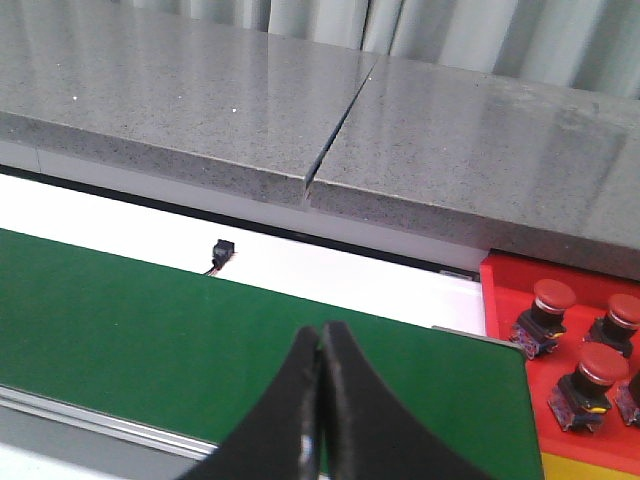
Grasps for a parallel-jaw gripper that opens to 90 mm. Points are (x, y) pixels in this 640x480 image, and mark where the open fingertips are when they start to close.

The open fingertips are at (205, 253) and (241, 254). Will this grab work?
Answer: Yes

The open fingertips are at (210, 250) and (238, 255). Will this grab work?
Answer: Yes

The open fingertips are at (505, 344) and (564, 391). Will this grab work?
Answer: No

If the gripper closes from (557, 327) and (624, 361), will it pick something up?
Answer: No

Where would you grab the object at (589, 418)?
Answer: [[554, 362], [625, 405]]

